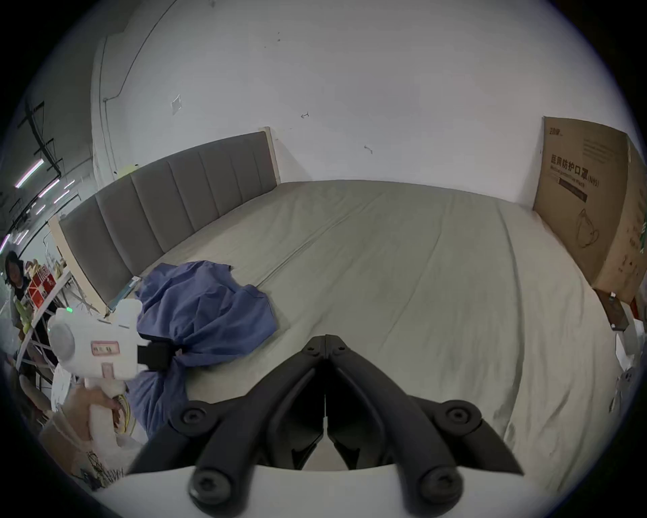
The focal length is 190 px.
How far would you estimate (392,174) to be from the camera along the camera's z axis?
870 mm

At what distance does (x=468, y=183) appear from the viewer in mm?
706

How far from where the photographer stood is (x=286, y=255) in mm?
450

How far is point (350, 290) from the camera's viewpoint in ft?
1.086

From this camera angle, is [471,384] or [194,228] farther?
[194,228]

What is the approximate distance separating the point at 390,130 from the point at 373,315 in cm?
86.9

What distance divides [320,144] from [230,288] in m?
0.905

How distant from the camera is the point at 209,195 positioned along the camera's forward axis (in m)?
0.734

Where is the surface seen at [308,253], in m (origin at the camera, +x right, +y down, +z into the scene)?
(-0.035, -0.014, 0.443)

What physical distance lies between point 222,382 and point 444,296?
0.376 m

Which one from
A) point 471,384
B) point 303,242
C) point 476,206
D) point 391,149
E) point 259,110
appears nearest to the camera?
point 471,384

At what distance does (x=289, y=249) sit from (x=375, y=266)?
21.3 centimetres

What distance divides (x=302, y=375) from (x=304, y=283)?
29.3 cm

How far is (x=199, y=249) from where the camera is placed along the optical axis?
0.560m

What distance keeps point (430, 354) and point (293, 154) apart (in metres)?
1.162

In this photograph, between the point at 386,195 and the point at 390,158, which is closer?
the point at 386,195

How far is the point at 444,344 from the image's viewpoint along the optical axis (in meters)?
0.219

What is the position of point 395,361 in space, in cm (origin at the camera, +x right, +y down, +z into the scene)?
(9.5, 13.4, 21.7)

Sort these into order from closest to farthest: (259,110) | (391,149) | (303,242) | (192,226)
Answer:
(303,242), (192,226), (391,149), (259,110)

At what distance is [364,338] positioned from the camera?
0.831ft

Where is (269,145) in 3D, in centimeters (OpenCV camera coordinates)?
(-32.6, -69.0, 100.5)

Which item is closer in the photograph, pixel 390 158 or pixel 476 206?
pixel 476 206

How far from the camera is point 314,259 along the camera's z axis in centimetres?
41.9
